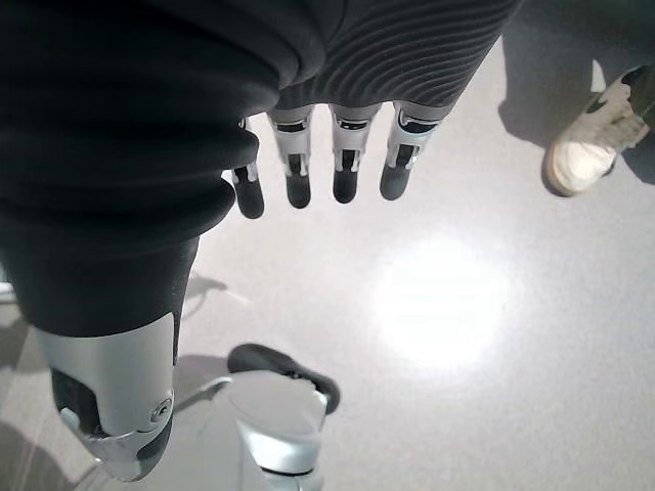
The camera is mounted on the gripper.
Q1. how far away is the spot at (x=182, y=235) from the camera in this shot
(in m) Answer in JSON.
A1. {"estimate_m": 0.065}

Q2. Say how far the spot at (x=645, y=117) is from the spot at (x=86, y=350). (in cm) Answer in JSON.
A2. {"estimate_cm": 71.6}

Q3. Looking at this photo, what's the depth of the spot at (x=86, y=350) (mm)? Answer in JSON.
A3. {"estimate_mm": 65}

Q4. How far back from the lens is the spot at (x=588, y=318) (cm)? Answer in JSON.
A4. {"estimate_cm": 52.7}

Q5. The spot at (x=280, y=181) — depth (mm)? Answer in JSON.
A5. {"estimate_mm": 564}

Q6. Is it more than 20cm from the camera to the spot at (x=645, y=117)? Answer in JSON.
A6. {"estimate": true}

